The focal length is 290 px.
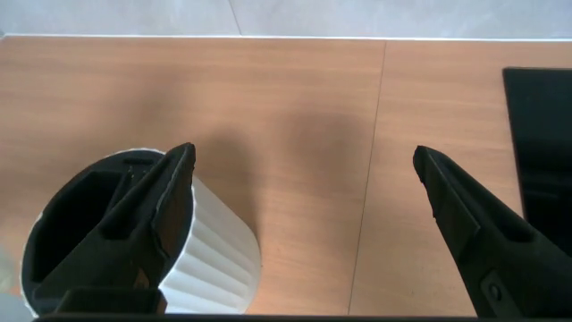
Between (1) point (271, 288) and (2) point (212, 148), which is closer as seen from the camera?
(1) point (271, 288)

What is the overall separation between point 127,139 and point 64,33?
0.446m

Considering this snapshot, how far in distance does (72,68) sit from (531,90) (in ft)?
3.324

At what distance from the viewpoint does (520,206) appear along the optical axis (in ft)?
1.287

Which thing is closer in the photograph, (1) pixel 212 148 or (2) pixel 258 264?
(2) pixel 258 264

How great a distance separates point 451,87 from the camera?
0.499 metres

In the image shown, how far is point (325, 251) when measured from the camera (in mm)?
404

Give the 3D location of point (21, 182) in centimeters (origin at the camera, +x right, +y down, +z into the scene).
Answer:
(-53.9, 4.6, 59.8)

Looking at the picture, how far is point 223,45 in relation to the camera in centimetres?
66.2

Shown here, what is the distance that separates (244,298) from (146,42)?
0.664 metres

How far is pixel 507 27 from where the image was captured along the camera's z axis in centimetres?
49.7

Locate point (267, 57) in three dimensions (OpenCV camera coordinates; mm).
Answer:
(-36, -215, 614)

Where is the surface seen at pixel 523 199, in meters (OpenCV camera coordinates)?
(0.326, 0.054, 0.398)

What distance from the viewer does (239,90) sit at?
0.607 m

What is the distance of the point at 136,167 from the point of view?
267 millimetres

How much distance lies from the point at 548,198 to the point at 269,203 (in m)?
0.385

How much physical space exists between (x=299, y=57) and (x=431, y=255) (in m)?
0.427

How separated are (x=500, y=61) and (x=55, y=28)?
104.0 cm

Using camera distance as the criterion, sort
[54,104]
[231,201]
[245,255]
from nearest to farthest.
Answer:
1. [245,255]
2. [231,201]
3. [54,104]

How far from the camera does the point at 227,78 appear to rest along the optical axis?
2.049 ft

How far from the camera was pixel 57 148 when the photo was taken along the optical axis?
2.082ft

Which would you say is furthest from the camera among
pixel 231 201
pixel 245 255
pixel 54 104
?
pixel 54 104

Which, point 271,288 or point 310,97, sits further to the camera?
point 310,97
